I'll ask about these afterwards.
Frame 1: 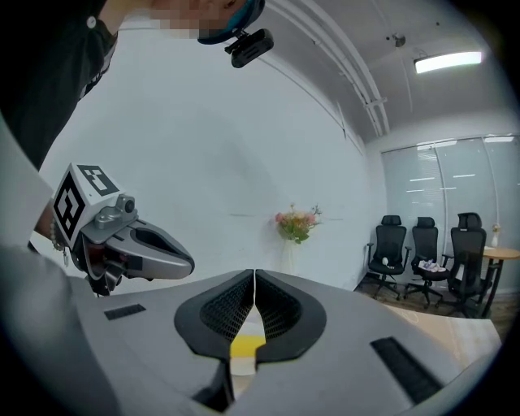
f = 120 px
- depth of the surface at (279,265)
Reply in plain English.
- The surface at (279,265) lies at roughly 0.556 m from the camera.
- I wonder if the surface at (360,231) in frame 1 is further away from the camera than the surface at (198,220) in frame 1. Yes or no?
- Yes
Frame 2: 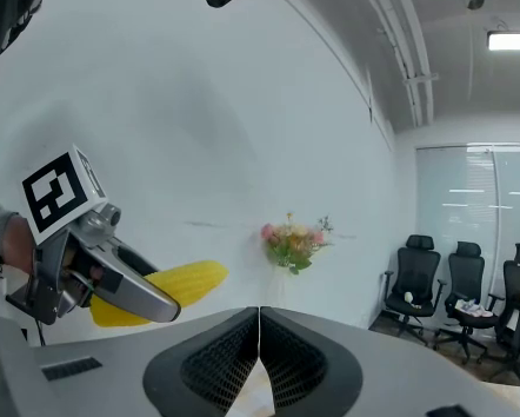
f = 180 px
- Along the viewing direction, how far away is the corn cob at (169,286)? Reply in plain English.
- The depth of the corn cob at (169,286) is 0.162 m.
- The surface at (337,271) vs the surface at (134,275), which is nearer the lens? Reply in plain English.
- Between the surface at (134,275) and the surface at (337,271), the nearer to the camera turns out to be the surface at (134,275).
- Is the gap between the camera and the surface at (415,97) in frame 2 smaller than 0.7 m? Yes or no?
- No
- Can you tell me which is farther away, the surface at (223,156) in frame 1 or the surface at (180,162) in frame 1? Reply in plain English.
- From the camera's viewpoint, the farther of the surface at (223,156) in frame 1 and the surface at (180,162) in frame 1 is the surface at (223,156) in frame 1.
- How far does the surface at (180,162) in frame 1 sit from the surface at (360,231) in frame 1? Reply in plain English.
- Between the surface at (360,231) in frame 1 and the surface at (180,162) in frame 1, the distance is 1.863 m.
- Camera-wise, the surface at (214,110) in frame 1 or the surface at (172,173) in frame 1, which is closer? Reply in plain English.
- Looking at the surface at (214,110) in frame 1 and the surface at (172,173) in frame 1, what sits nearer the lens is the surface at (172,173) in frame 1.
